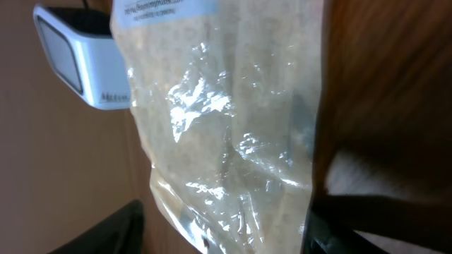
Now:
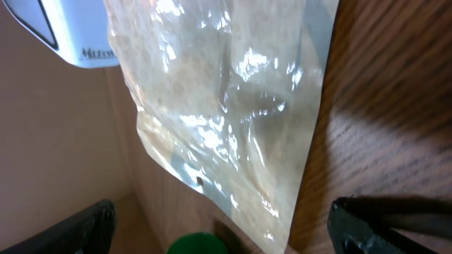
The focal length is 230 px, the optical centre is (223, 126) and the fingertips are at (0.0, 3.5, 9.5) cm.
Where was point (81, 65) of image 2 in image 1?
[99, 107]
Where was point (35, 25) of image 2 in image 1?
[68, 75]
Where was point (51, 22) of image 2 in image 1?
[80, 72]
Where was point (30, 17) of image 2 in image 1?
[65, 70]
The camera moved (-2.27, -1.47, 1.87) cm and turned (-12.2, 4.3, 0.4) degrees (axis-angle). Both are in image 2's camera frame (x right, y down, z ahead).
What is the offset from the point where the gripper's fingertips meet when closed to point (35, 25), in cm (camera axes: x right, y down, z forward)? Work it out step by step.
In image 1: (68, 75)
Lens distortion: small
Without the rotation = (68, 75) rotated by (12.2, -4.3, -0.4) degrees = (27, 17)
Parallax in x = 27 − 35 = -8 px, too small to triangulate
Estimated depth ≈ 21.7 cm
Right of the camera ≈ -18.0 cm
Down from the camera ≈ -9.7 cm
Offset = (right, down, depth) − fingertips = (-18.0, -9.7, 21.7) − (0.0, 3.5, 9.5) = (-18.0, -13.2, 12.2) cm
Between the fingers? no
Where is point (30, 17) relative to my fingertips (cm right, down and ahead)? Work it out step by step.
In image 1: (65, 70)
Lens distortion: small
Without the rotation = (65, 70) rotated by (12.2, -4.3, -0.4) degrees = (23, 10)
Parallax in x = 23 − 30 = -7 px, too small to triangulate
Estimated depth ≈ 21.6 cm
Right of the camera ≈ -18.4 cm
Down from the camera ≈ -10.3 cm
Offset = (right, down, depth) − fingertips = (-18.4, -10.3, 21.6) − (0.0, 3.5, 9.5) = (-18.4, -13.8, 12.1) cm
Between the fingers? no
